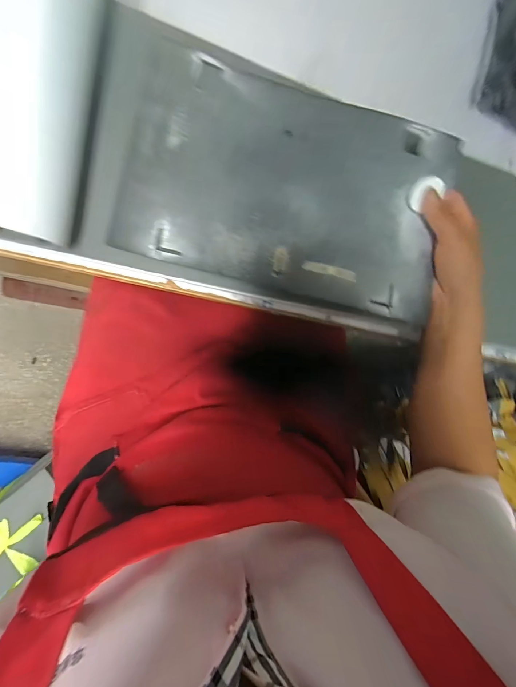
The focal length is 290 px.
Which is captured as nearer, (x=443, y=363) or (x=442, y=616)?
(x=442, y=616)

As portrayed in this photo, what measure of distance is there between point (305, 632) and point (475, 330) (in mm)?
315

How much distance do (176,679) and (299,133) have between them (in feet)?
1.446

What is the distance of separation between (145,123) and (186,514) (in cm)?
36.4

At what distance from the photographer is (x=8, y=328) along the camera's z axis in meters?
0.945

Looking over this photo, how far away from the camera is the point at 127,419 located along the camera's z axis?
0.365 meters

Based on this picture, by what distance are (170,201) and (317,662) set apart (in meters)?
0.382

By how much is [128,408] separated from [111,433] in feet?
0.114

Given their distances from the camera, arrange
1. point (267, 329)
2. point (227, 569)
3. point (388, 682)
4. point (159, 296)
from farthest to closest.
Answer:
point (267, 329), point (159, 296), point (227, 569), point (388, 682)

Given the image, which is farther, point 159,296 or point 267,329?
point 267,329

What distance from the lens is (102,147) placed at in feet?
0.951

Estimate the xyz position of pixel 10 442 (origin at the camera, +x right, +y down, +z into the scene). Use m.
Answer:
(-0.807, 0.324, 0.950)

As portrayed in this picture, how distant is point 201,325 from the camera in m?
0.472

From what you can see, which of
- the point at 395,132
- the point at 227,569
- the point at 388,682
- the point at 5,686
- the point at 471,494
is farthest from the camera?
the point at 395,132

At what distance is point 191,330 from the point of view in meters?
0.459

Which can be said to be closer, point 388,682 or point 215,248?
point 388,682

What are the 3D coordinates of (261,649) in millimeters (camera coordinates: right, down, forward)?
(2, 184, 175)

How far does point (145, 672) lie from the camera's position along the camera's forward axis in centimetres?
14.2

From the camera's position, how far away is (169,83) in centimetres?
29.9

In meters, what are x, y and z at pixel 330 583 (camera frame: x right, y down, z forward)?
(0.050, 0.166, 0.201)

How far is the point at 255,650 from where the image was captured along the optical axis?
0.568ft

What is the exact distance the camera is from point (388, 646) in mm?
173

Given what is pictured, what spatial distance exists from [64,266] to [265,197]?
0.245 m
